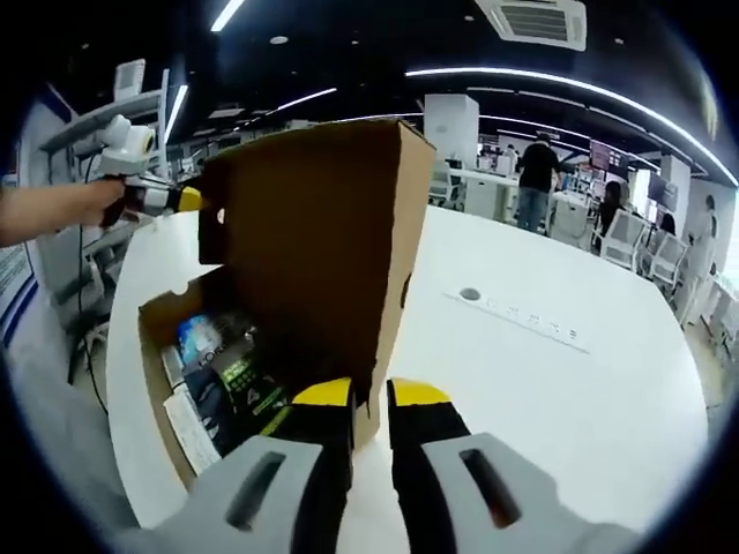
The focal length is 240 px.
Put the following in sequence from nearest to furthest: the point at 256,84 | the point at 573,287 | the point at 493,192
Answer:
the point at 573,287, the point at 493,192, the point at 256,84

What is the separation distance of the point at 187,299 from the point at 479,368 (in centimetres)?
40.8

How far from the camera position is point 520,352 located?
28.3cm

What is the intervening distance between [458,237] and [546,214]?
2265mm

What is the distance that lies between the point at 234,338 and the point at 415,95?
628.2cm

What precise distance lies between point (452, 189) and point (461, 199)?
23.7 centimetres

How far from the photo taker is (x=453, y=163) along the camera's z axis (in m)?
4.60

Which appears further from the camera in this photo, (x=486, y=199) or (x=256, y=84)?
(x=256, y=84)

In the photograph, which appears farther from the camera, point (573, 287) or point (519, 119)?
point (519, 119)

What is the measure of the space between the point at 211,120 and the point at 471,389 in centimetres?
743.3

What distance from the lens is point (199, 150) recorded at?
4670 mm

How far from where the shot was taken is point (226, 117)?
15.155ft

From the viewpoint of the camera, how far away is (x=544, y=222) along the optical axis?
216.1 cm

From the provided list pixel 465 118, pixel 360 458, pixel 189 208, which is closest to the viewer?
pixel 360 458

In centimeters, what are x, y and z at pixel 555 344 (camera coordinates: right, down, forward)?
(29.0, 11.2, 28.6)

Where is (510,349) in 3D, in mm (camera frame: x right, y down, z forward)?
(199, 108, 291)

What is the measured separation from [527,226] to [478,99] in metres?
4.22

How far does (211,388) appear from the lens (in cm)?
17.5

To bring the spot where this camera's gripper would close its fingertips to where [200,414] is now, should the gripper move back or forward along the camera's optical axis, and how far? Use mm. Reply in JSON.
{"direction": "forward", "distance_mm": 21}

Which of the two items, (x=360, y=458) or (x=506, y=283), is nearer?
(x=360, y=458)

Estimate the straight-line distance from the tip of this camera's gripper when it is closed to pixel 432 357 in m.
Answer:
0.18

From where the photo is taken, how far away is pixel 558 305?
37.3 centimetres

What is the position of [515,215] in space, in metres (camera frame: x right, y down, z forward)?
(1.638, -0.652, 2.341)

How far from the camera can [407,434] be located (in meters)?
0.06

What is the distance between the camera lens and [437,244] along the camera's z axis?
0.63 m

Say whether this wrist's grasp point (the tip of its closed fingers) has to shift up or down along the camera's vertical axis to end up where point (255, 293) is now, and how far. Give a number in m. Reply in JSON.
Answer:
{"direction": "up", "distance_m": 0.031}

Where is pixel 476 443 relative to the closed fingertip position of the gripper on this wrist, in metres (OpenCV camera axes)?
(0.018, -0.008, -0.077)
